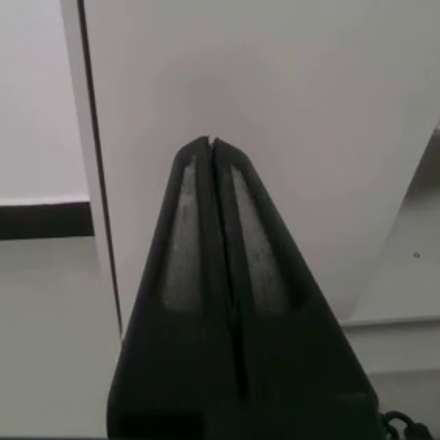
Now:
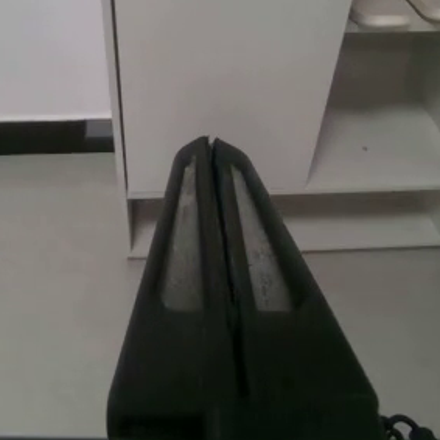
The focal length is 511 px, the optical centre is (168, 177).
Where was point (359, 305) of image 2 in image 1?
out of view
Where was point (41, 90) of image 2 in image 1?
[12, 173]
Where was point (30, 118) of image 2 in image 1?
[1, 204]
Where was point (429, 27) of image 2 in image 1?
out of view
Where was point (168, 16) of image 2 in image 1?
[172, 149]
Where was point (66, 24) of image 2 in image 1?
[40, 99]
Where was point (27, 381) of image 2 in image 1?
out of view
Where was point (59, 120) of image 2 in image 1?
[37, 205]
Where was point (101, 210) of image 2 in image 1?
[88, 320]
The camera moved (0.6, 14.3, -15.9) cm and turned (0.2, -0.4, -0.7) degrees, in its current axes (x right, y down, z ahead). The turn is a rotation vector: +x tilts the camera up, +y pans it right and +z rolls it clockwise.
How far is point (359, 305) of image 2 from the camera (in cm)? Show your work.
Same point in image 1: out of view, so can't triangulate
Estimated depth ≈ 74.2 cm
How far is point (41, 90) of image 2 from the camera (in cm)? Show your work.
Same point in image 1: (12, 173)
Lens distortion: small
With the camera's turn undone = (12, 173) rotated by (-0.2, 0.4, 0.7) degrees = (16, 173)
Disparity in y = 173 − 90 = 83 px
Pixels from centre = 173 − 177 = -4 px
Depth = (focal length × move down − pixels from centre × move ahead) / disparity = (511 × 14.3 − (-4) × (-15.9)) / 83 = (7307.3 − 63.6) / 83 = 7243.7 / 83 = 87.3 cm
